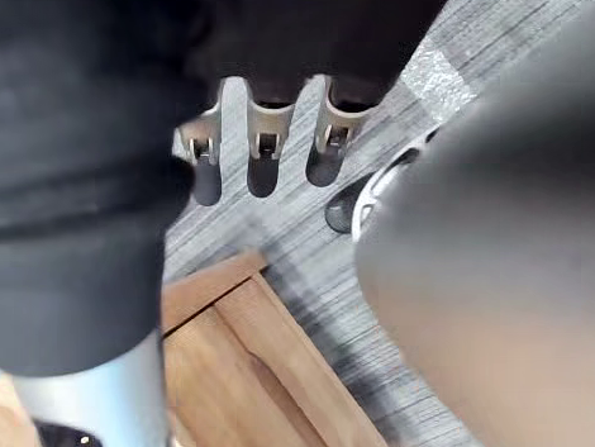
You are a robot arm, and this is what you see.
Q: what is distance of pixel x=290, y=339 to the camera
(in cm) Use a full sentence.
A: Seen from the camera, pixel x=290, y=339 lies at a depth of 49.2 cm.
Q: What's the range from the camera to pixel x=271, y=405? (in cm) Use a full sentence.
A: The z-distance from the camera to pixel x=271, y=405 is 35.4 cm.
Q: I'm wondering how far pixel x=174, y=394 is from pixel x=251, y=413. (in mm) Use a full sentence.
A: Measured point to point, pixel x=251, y=413 and pixel x=174, y=394 are 87 mm apart.
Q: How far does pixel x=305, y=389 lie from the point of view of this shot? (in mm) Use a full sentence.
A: Looking through the camera, pixel x=305, y=389 is about 434 mm away.
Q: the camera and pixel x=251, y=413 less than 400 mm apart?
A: Yes
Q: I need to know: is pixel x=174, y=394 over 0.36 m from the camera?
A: No
